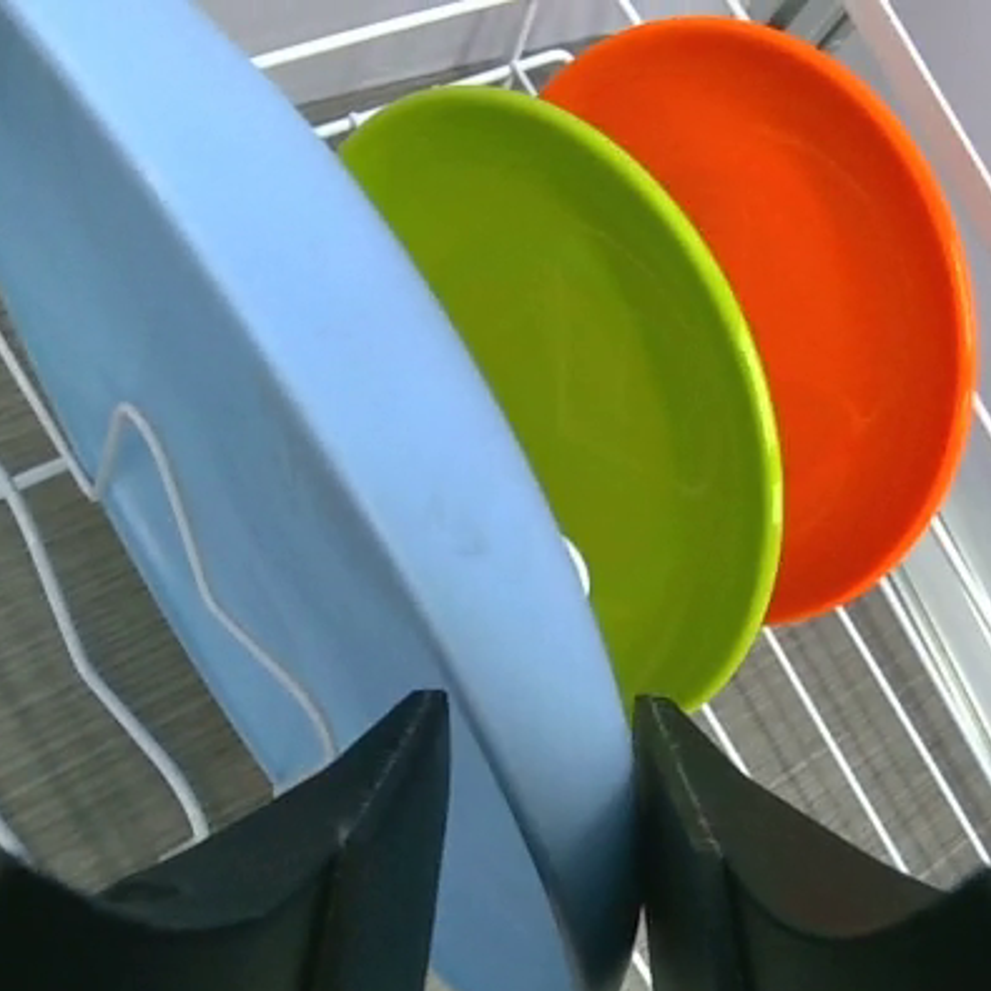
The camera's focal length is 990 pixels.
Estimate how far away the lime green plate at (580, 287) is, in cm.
19.5
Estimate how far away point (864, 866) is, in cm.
8.3
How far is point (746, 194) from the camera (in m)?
0.232
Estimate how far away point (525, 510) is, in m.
0.096
